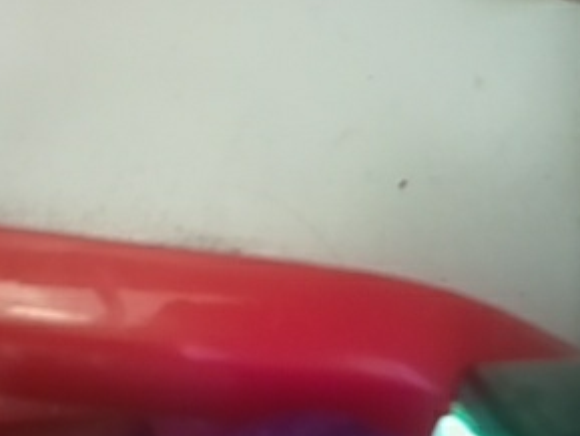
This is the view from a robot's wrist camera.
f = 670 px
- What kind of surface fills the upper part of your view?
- A plain, off-white surface
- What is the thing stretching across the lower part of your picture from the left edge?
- It is a smooth, shiny red object with a curved edge, though I can't tell exactly what it is.
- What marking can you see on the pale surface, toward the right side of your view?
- There is a small dark speck on it.
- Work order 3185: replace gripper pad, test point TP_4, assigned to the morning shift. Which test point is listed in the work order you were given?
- The work order lists test point TP_4.
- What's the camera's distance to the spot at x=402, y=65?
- approximately 9.0 centimeters
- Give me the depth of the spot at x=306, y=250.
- approximately 8.6 centimeters
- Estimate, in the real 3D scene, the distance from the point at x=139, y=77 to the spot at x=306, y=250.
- approximately 3.2 centimeters
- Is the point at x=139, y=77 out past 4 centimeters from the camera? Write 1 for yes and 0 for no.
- 1
